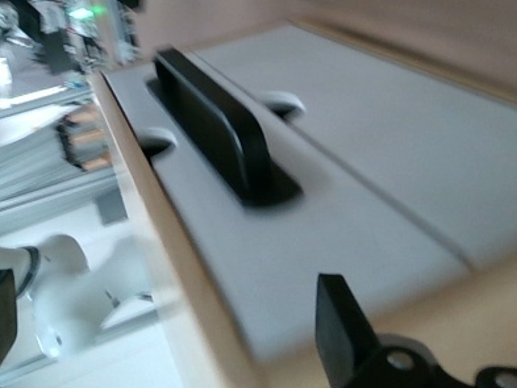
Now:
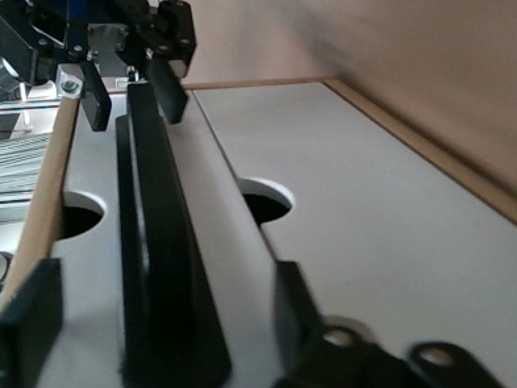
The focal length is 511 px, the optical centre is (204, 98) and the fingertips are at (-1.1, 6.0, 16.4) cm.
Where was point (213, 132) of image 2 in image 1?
[222, 73]
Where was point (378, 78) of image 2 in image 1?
[335, 11]
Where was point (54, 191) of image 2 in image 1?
[134, 132]
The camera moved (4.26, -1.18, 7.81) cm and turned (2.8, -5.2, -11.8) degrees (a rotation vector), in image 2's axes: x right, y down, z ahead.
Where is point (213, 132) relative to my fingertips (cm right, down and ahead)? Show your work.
Same point in image 1: (222, 73)
Lens distortion: small
Without the rotation = (222, 73) rotated by (-2.8, 5.2, 11.8) degrees = (271, 107)
Disparity in x = 271 - 213 = 58 px
Pixels from centre = 271 - 204 = 67 px
Depth = (focal length * move right - pixels from centre * move ahead) / disparity = (511 * 4.26 - 67 * 7.81) / 58 = (2176.86 - 523.27) / 58 = 1653.59 / 58 = 28.5 cm
Right of the camera = (x - centre x) * depth / focal length = (213 - 204) * 28.5 / 511 = 0.5 cm
Down from the camera = (y - centre y) * depth / focal length = (132 - 98) * 28.5 / 511 = 1.9 cm
From the fingertips = (right, down, depth) - fingertips = (0.5, 1.9, 28.5) - (-1.1, 6.0, 16.4) = (1.6, -4.1, 12.1) cm
Between the fingers? no
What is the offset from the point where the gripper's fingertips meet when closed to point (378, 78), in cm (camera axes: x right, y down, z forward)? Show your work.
Same point in image 1: (335, 11)
Lens distortion: small
Without the rotation = (335, 11) rotated by (-2.8, 5.2, 11.8) degrees = (398, 68)
Disparity in x = 398 - 378 = 20 px
Pixels from centre = 398 - 204 = 194 px
Depth = (focal length * move right - pixels from centre * move ahead) / disparity = (511 * 4.26 - 194 * 7.81) / 20 = (2176.86 - 1515.14) / 20 = 661.72 / 20 = 33.1 cm
Right of the camera = (x - centre x) * depth / focal length = (378 - 204) * 33.1 / 511 = 11.3 cm
Down from the camera = (y - centre y) * depth / focal length = (78 - 98) * 33.1 / 511 = -1.3 cm
From the fingertips = (right, down, depth) - fingertips = (11.3, -1.3, 33.1) - (-1.1, 6.0, 16.4) = (12.4, -7.3, 16.7) cm
Between the fingers? no
